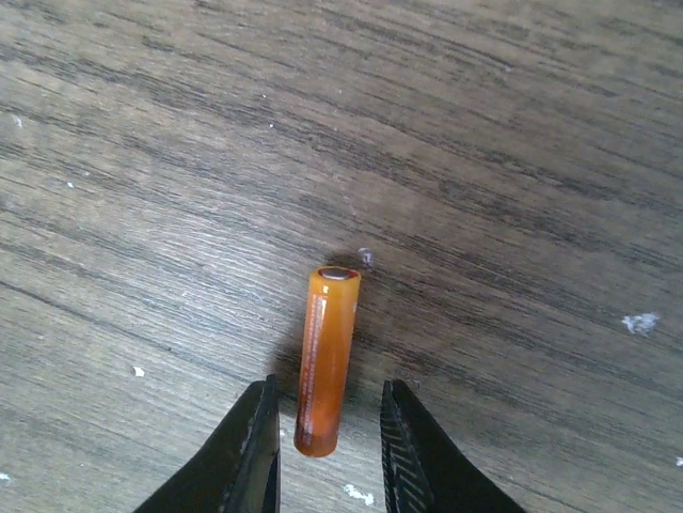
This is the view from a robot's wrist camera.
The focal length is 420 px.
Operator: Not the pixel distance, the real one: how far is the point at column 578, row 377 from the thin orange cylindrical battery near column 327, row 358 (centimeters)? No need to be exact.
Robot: 5
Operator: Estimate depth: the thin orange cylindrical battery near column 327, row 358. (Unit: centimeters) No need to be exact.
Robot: 9
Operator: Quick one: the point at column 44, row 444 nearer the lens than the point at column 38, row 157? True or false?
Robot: False.
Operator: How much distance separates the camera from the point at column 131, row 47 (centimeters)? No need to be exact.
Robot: 8
